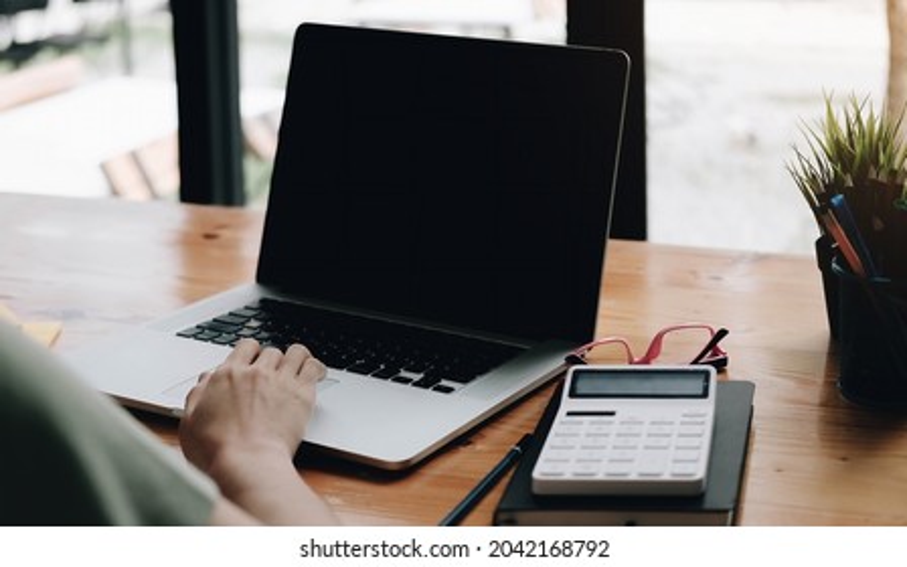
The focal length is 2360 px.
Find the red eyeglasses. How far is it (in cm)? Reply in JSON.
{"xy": [658, 345], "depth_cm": 185.8}
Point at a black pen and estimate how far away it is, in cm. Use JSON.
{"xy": [486, 482], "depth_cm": 164.5}
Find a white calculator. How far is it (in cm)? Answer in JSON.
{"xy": [630, 432], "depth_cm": 163.8}
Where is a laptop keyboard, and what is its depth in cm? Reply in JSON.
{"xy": [361, 343], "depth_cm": 185.5}
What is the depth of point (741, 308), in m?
1.984
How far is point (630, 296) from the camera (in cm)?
202.4
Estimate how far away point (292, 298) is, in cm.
198.6
